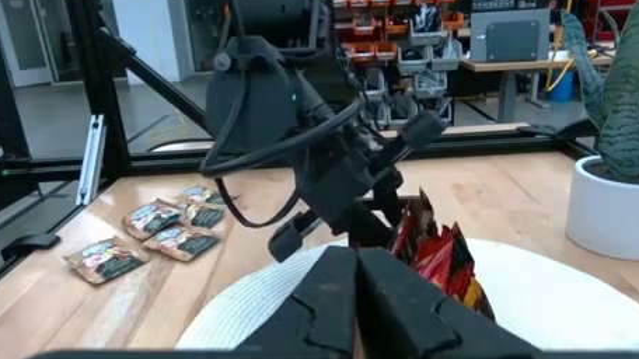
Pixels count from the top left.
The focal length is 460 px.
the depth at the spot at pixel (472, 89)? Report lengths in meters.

Around 2.842 m.

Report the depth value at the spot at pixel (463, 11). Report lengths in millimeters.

2742 mm or so.

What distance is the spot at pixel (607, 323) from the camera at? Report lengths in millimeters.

Looks like 350 mm.

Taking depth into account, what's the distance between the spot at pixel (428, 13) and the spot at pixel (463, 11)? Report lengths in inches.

approx 10.4 in

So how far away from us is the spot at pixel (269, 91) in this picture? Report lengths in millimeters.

About 301 mm from the camera.

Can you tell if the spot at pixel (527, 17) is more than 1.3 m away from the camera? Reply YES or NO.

YES

